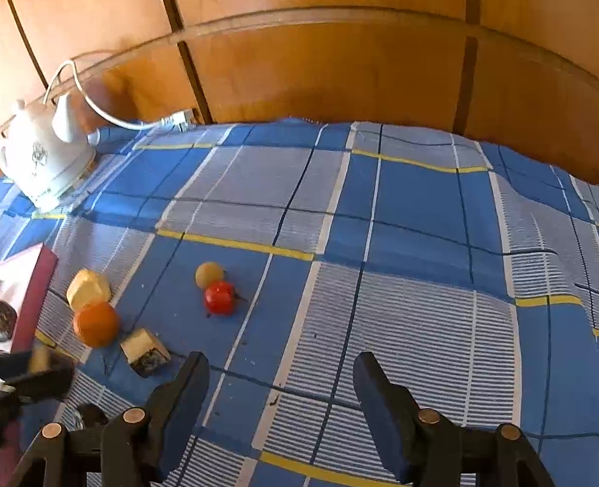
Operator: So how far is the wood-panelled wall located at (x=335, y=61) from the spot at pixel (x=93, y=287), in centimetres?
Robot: ~38.0 cm
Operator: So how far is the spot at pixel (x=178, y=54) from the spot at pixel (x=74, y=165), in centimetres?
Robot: ~24.0 cm
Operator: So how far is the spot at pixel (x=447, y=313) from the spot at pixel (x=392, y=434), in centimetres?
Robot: ~15.9 cm
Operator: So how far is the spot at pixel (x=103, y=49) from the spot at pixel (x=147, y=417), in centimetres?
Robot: ~55.9 cm
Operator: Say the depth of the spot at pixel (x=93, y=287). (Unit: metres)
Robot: ~0.222 m
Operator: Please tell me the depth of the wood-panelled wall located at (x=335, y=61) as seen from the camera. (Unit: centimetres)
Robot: ~33.4 cm
